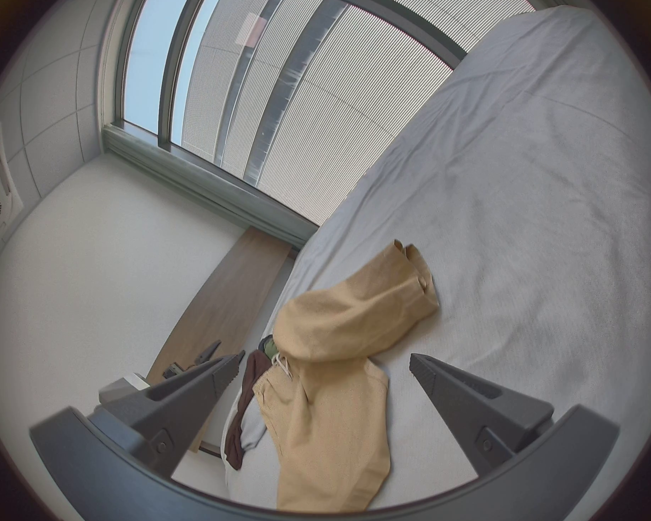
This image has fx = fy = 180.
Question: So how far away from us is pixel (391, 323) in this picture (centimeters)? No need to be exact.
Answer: 18 centimeters

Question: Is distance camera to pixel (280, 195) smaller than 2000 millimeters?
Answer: yes

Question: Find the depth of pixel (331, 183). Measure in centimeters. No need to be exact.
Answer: 118 centimeters

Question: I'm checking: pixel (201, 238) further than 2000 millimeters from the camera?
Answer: no

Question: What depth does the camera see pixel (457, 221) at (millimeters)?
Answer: 195 millimeters

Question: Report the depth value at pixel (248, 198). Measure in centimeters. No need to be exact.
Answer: 125 centimeters

